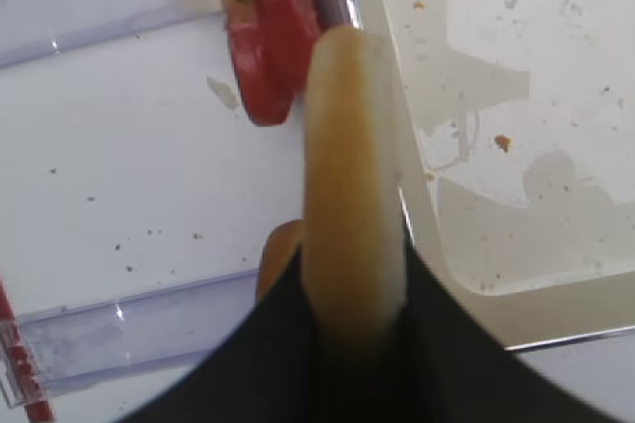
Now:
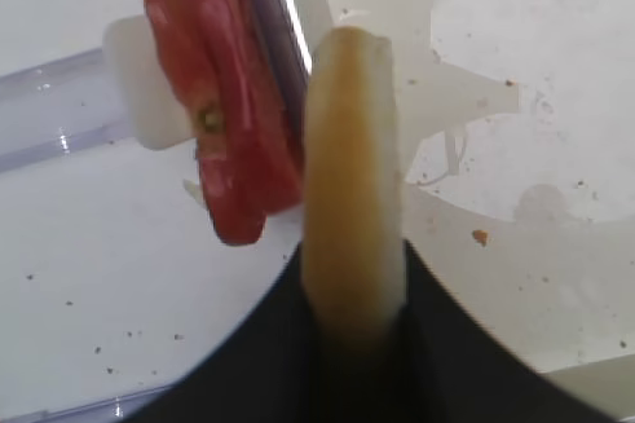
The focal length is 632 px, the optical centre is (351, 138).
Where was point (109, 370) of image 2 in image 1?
[128, 268]
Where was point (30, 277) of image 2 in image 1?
[53, 170]
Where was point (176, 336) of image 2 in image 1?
[195, 236]
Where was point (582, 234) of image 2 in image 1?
[607, 143]
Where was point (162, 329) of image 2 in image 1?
[182, 227]
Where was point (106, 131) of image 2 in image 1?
[133, 23]
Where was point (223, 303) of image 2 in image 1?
[242, 203]
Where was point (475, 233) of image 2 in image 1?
[498, 139]
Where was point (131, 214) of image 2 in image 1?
[155, 109]
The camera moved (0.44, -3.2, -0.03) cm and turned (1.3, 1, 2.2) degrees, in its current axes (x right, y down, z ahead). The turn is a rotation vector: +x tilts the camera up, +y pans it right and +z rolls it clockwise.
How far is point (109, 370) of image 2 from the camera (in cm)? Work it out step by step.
Match in image 1: (128, 268)
Lens distortion: small
Corrected for the turn = (128, 268) rotated by (-1.3, -1, -2.2) degrees = (120, 293)
Shift in y = 293 - 370 = -77 px
Pixels from centre = 293 - 138 = 155 px
Depth = (focal length * move down - pixels from centre * move ahead) / shift = (632 * (-3.2) - 155 * (-0.03)) / (-77) = (-2022.4 - (-4.65)) / (-77) = -2017.75 / (-77) = 26.2 cm
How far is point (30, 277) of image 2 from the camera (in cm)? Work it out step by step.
Match in image 1: (53, 170)
Lens distortion: small
Corrected for the turn = (53, 170) rotated by (-1.3, -1, -2.2) degrees = (41, 196)
Shift in y = 196 - 277 = -81 px
Pixels from centre = 196 - 138 = 58 px
Depth = (focal length * move down - pixels from centre * move ahead) / shift = (632 * (-3.2) - 58 * (-0.03)) / (-81) = (-2022.4 - (-1.74)) / (-81) = -2020.66 / (-81) = 24.9 cm
